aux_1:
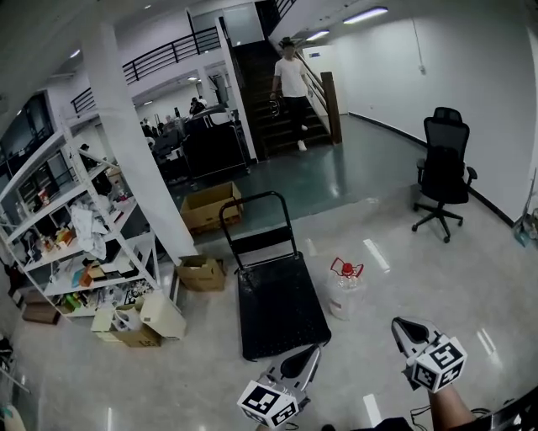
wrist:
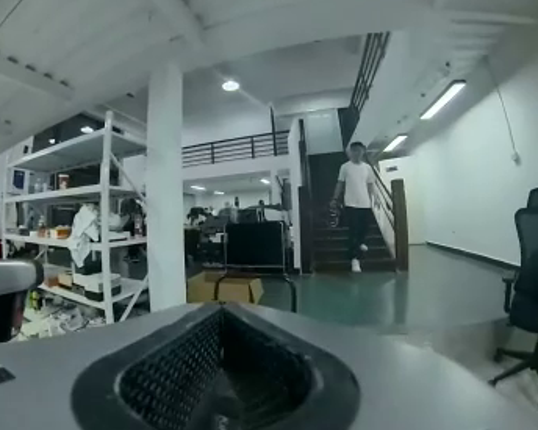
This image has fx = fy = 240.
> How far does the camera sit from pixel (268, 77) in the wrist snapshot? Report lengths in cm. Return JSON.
{"result_cm": 691}
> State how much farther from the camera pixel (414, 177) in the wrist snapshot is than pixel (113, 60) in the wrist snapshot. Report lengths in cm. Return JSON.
{"result_cm": 326}
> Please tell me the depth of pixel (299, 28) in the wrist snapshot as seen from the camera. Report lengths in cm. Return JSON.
{"result_cm": 164}
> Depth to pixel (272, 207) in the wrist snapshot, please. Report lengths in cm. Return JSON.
{"result_cm": 392}
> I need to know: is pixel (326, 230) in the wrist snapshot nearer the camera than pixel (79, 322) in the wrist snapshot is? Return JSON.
{"result": false}
